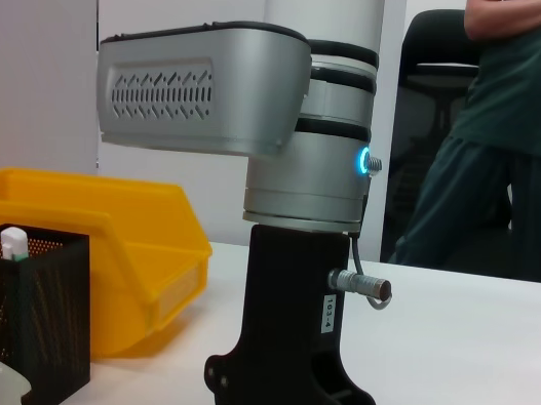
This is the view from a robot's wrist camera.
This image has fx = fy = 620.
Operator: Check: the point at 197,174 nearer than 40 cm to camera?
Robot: no
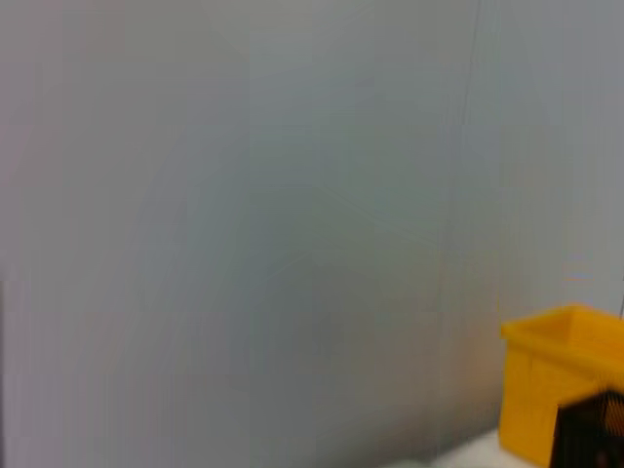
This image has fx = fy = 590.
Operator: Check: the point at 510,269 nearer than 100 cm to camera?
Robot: yes
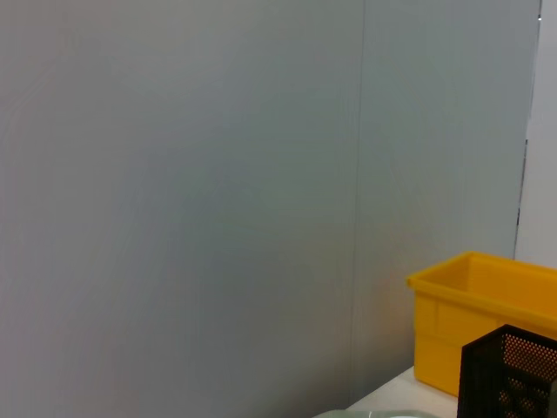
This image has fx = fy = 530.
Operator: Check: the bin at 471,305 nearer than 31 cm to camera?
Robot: no
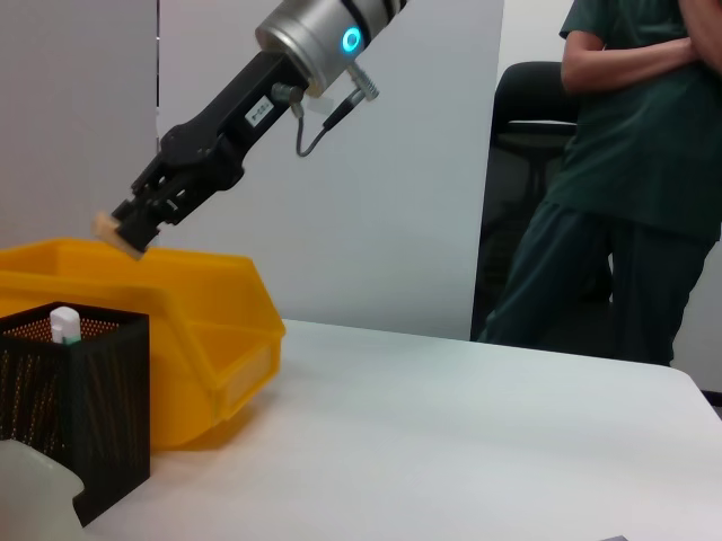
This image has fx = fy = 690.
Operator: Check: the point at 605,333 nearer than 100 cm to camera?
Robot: no
